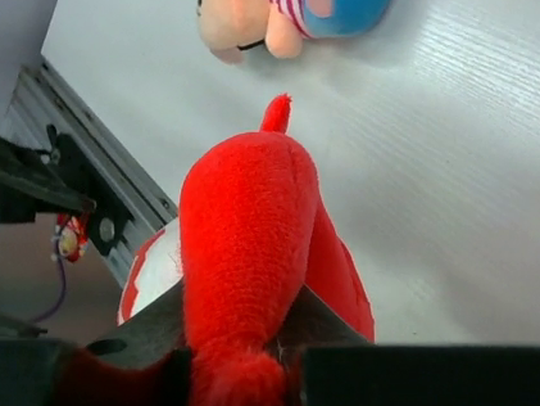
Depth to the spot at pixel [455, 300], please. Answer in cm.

Approx. 34.3 cm

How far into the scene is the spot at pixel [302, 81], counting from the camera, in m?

Approx. 0.433 m

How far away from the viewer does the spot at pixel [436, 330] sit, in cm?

Approx. 35.2 cm

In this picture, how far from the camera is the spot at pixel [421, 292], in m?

Approx. 0.360 m

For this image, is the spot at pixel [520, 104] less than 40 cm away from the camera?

Yes

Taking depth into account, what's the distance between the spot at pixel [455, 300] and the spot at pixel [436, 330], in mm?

Approx. 26 mm

